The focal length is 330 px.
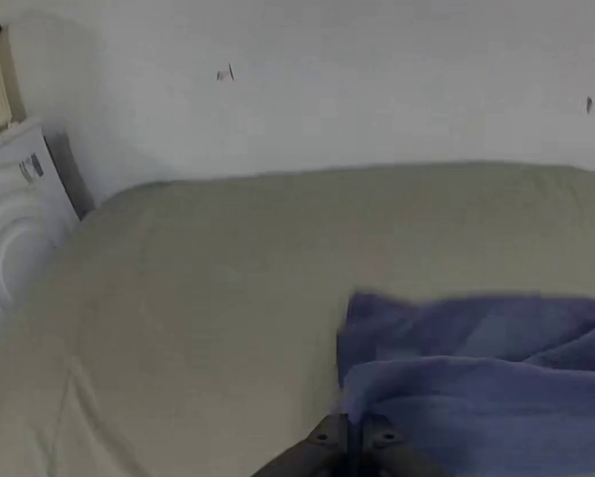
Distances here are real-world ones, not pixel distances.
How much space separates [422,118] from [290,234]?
0.483m

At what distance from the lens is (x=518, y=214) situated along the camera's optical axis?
0.476m

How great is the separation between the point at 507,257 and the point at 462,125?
1.575 ft

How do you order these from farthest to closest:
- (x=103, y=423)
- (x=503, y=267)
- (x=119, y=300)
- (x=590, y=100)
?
(x=590, y=100) → (x=119, y=300) → (x=503, y=267) → (x=103, y=423)

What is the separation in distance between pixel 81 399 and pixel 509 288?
1.818ft

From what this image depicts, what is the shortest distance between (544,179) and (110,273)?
3.007ft

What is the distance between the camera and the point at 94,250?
2.060 feet

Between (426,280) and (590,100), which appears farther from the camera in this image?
(590,100)

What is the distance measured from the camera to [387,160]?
0.822m

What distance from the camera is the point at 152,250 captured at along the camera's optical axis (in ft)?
1.873

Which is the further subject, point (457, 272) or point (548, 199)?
point (548, 199)

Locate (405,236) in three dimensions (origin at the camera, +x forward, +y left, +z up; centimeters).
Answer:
(47.1, -16.1, 0.5)

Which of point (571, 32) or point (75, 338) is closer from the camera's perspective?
point (75, 338)

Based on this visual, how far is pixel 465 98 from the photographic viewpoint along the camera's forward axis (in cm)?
69.1

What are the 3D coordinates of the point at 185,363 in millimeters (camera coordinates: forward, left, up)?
(340, 132, -136)

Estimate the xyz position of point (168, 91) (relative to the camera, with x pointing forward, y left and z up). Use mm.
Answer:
(812, 364, 406)

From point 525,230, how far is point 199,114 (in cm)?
81.9

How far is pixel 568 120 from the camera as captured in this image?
63.7 cm

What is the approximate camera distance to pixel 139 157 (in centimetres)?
93.6

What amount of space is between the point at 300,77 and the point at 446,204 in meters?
0.475

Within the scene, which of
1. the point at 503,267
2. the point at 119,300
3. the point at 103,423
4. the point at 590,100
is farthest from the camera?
the point at 590,100

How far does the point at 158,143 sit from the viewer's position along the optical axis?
0.902 metres

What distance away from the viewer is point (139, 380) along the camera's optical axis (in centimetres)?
32.8
